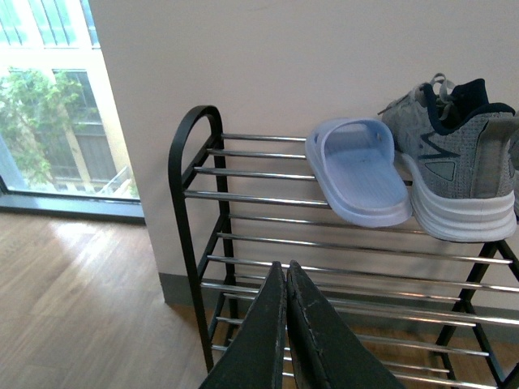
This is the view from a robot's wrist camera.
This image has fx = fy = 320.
To end up at the sneaker, should the slide be nudged left or right?
right

If the sneaker stays put, does the shoe rack at (195, 195) need a nudge closer to the camera or farther from the camera to meet it?
closer

With the slide as the destination, does the sneaker travel closer to the camera or farther from the camera?
farther

Is the slide too wide for gripper fingers that max out at 40 millimetres? Yes or no?
yes

In the photo, does the slide lie right or left of the shoe rack at (195, 195)?
right

